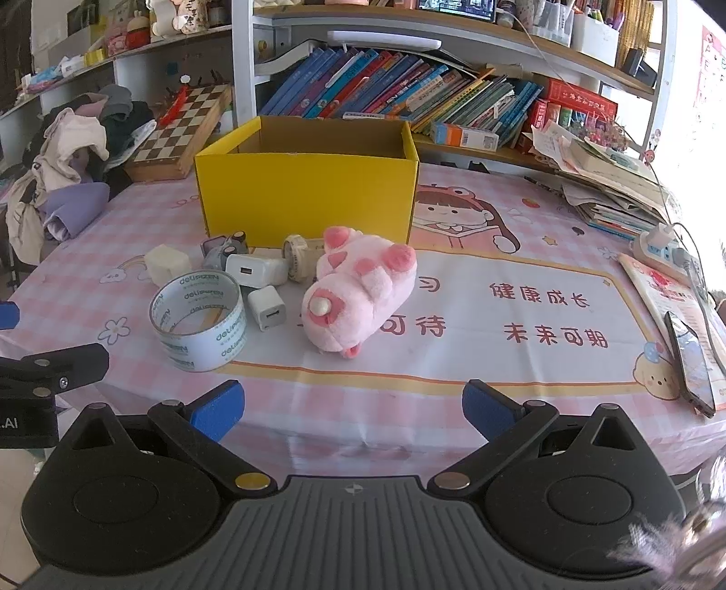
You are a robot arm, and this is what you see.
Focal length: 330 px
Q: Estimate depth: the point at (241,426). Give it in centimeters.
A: 22.6 centimeters
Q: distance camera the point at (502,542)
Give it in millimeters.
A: 37 millimeters
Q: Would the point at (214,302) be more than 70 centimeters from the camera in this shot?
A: no
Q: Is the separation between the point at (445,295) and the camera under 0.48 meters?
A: yes
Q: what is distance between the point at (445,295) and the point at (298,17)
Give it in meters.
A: 0.692 meters
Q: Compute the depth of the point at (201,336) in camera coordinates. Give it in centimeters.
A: 23.3 centimeters
